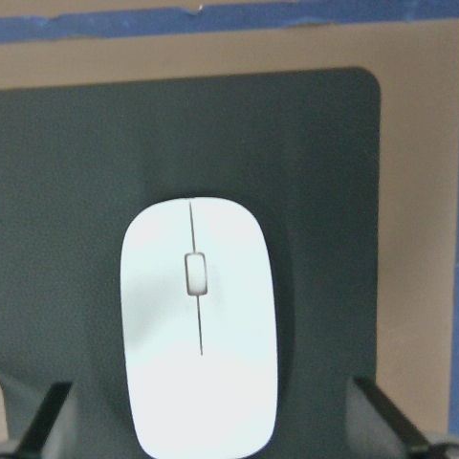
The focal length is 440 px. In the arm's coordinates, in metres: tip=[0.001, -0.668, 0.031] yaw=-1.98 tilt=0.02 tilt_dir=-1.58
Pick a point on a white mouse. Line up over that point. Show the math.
White mouse: pixel (198, 315)
Going straight down, the gripper lands at: (207, 380)
Offset right in the image ~ -0.002 m
Offset up in the image ~ 0.025 m
Image right, in the arm's axes = (cos(yaw), sin(yaw)) = (cos(-1.98), sin(-1.98)) = (-0.398, -0.917)
Image up, in the arm's axes = (-sin(yaw), cos(yaw)) = (0.917, -0.398)
Move = offset right * image right + offset up * image up = -0.002 * (-0.398, -0.917) + 0.025 * (0.917, -0.398) = (0.024, -0.008) m
New position = tip + move = (0.001, -0.668) + (0.024, -0.008) = (0.025, -0.676) m
Length of the move = sqrt(0.024**2 + (-0.008)**2) = 0.025 m
Lined up to begin with (within 0.02 m)? 0.025 >= 0.02, so no
